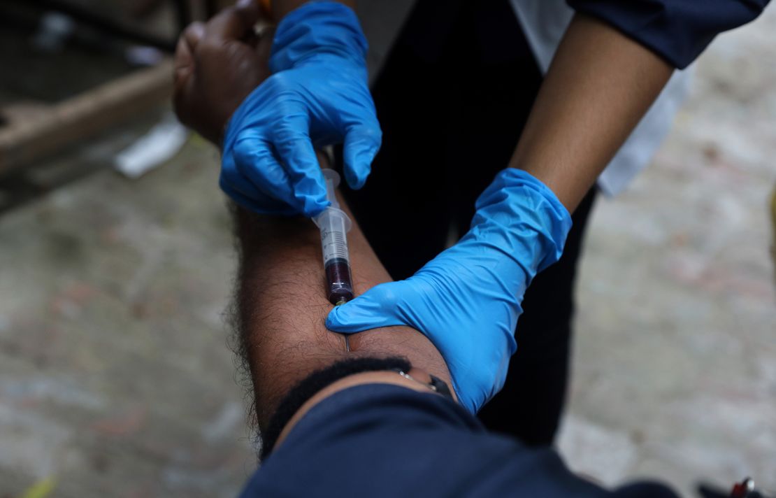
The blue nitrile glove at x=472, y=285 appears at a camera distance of 27.8 inches.
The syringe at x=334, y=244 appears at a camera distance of 29.0 inches.
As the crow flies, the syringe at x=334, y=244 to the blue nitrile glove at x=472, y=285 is 3.8 inches.
